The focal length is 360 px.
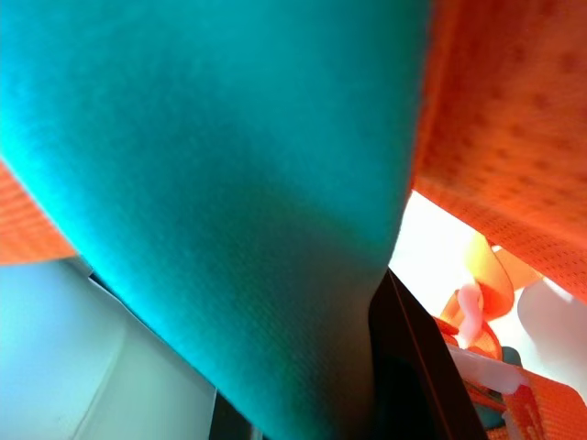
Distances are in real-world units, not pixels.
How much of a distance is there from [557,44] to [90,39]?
6.7 centimetres

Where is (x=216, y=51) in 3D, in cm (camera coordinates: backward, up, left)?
(-4.8, 2.3, 1.0)

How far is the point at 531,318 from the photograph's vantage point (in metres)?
0.224

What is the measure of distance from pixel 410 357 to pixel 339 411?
1.5 centimetres

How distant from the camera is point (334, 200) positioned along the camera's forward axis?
0.191 ft

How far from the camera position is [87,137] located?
0.153ft

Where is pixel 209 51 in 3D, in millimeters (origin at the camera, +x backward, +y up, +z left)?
(-48, 22, 11)

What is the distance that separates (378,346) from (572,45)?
0.186ft

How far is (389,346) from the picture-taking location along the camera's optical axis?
0.203ft

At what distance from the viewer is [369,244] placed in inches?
2.51

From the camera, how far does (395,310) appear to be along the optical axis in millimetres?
67

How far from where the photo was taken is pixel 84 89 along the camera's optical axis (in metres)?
0.046

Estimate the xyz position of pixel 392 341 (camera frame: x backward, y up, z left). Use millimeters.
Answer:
(-63, -21, -18)

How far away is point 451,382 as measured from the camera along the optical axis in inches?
2.39

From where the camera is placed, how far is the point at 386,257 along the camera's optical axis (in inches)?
2.66

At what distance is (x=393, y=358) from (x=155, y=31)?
0.199 ft

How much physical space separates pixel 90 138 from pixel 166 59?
0.014 m
